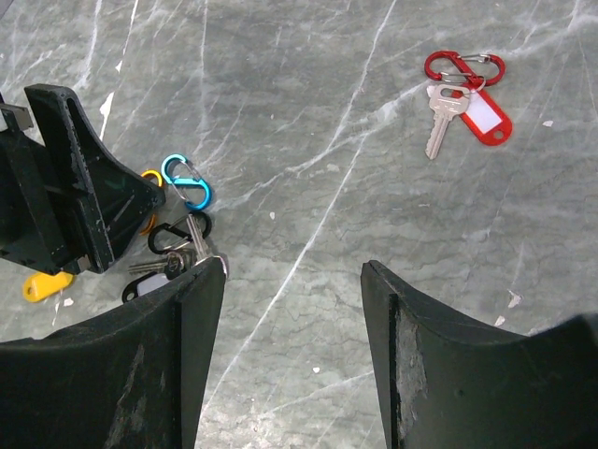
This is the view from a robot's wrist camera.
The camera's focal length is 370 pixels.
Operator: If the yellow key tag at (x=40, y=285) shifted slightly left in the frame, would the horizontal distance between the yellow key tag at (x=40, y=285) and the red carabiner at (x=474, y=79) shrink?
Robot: No
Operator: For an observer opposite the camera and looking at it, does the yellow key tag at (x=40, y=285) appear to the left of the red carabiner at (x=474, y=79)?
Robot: No
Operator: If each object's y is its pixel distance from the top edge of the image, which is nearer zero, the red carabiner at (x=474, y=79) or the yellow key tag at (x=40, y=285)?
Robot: The red carabiner
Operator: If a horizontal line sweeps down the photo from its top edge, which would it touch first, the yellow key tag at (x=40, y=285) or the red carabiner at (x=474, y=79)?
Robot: The red carabiner
